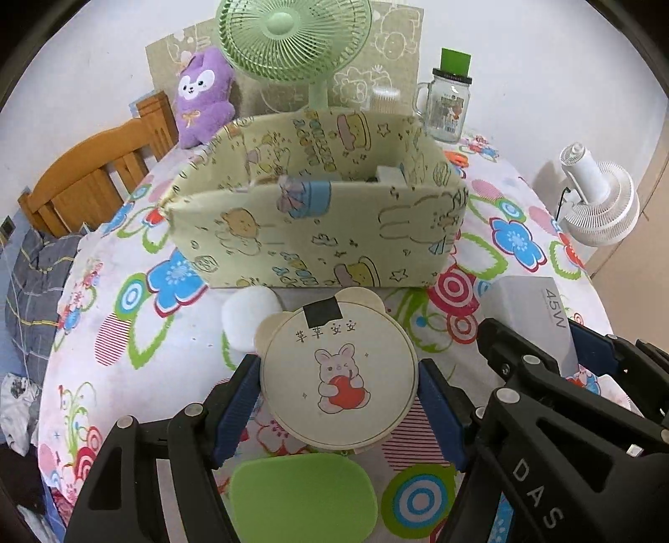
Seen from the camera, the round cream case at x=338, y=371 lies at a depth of 4.3in.
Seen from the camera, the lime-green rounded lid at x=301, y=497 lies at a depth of 4.7in.
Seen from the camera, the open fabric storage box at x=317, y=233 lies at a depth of 5.9in.
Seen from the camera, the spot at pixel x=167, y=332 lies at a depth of 7.4in.
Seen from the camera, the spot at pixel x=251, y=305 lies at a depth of 7.1in.
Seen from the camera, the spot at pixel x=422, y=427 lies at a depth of 5.8in.
